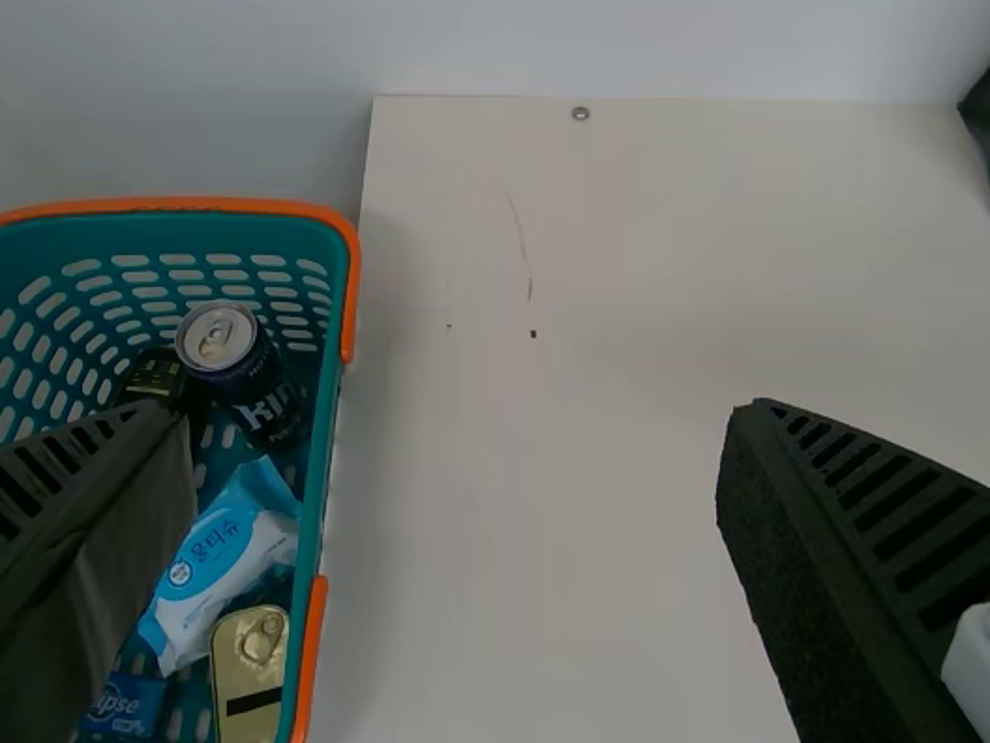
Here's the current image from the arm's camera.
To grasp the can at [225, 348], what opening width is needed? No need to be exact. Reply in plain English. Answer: I'd say 2 in.
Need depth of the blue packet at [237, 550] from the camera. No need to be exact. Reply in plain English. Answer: It's 20 in away.
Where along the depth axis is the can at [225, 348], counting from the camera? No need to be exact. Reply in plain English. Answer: 19 in or so.
